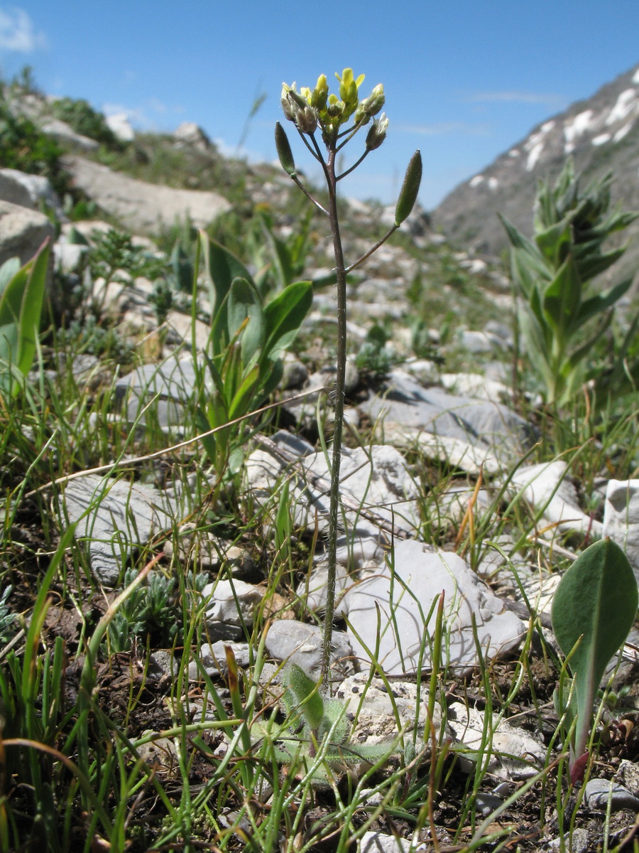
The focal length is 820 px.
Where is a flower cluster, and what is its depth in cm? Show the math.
Position in the image: (336, 108)
Opposite edges: (282, 101), (384, 114)
Size in pixels = √((384 − 282)² + (114 − 101)²) = 103 px
True size ≈ 1.3 cm
Depth = focal length × true size ÷ size in pixels = 820 × 1.3 ÷ 103 = 10.3 cm
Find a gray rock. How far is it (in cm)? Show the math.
Position in the image: (412, 607)
Opposite edges: (342, 605), (525, 626)
Size in pixels = √((525 − 342)² + (626 − 605)²) = 184 px
True size ≈ 3.1 cm
Depth = focal length × true size ÷ size in pixels = 820 × 3.1 ÷ 184 = 13.8 cm
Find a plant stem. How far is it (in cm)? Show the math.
Position in the image: (339, 410)
Opposite edges: (326, 683), (335, 150)
Size in pixels = √((335 − 326)² + (683 − 150)²) = 533 px
True size ≈ 7.3 cm
Depth = focal length × true size ÷ size in pixels = 820 × 7.3 ÷ 533 = 11.2 cm
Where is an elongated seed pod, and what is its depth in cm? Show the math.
Position in the image: (409, 188)
Opposite edges: (397, 225), (418, 149)
Size in pixels = √((418 − 397)² + (225 − 149)²) = 79 px
True size ≈ 1.0 cm
Depth = focal length × true size ÷ size in pixels = 820 × 1.0 ÷ 79 = 10.4 cm
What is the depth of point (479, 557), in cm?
15.7
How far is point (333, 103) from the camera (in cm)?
10.6
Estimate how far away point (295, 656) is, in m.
0.132
